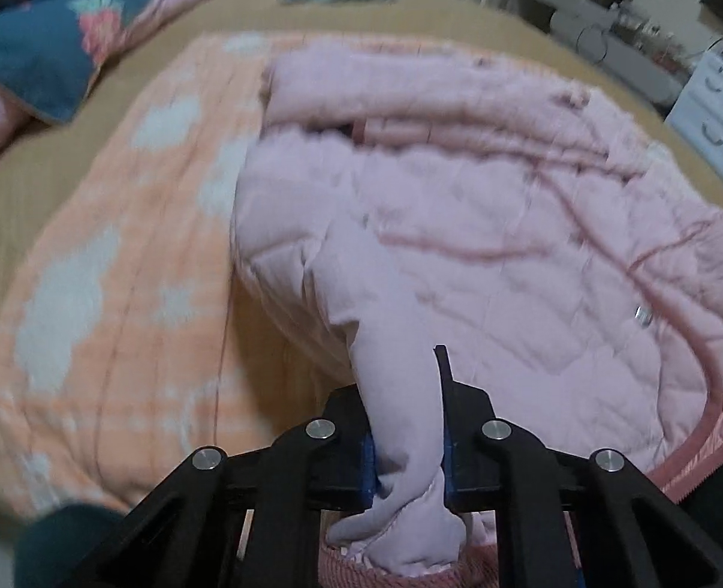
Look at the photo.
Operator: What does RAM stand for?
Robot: Random access memory
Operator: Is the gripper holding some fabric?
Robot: Yes, a piece of pale pink fabric is between its jaws.
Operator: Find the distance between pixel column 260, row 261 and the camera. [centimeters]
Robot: 12.8
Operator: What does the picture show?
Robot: A black gripper pinches part of a pale pink quilted garment lying on an orange and white patterned cloth.
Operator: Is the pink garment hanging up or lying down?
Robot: It is lying down, spread out with part of it lifted in the gripper.
